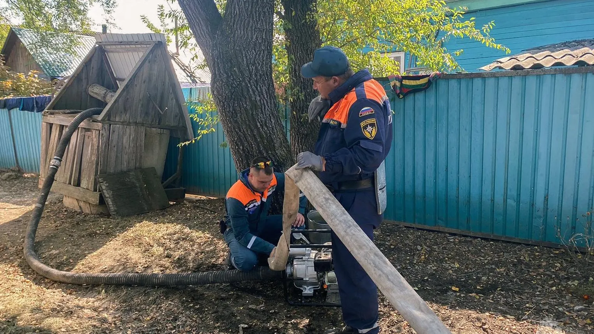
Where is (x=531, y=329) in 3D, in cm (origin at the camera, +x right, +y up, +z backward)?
(169, -118, -291)

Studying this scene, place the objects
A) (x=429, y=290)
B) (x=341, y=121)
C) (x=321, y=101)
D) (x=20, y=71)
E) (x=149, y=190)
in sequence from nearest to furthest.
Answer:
(x=341, y=121) < (x=321, y=101) < (x=429, y=290) < (x=149, y=190) < (x=20, y=71)

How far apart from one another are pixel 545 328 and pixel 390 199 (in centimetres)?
272

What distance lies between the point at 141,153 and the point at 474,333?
564 cm

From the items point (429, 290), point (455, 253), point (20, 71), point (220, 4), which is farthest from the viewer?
point (20, 71)

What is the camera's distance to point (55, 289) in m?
3.84

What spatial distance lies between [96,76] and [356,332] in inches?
294

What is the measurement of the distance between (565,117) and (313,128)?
9.02 feet

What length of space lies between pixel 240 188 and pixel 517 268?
2.86 meters

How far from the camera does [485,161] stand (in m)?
4.77

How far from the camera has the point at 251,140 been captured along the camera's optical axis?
3988 mm

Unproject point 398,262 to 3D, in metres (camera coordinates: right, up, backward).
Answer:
(1.08, -1.01, -4.25)

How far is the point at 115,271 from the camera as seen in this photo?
13.6 feet

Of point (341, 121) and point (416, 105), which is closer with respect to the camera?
point (341, 121)

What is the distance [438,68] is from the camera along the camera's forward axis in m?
6.11

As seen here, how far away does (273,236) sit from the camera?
12.9 ft

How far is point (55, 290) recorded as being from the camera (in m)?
3.81

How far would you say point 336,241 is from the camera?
8.35 ft

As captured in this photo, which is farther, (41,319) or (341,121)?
(41,319)

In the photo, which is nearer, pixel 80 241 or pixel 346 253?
pixel 346 253

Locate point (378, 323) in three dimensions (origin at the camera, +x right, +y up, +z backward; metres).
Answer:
(0.61, -1.17, -3.01)

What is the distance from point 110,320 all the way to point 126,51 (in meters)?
5.68

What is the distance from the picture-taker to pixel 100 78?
314 inches
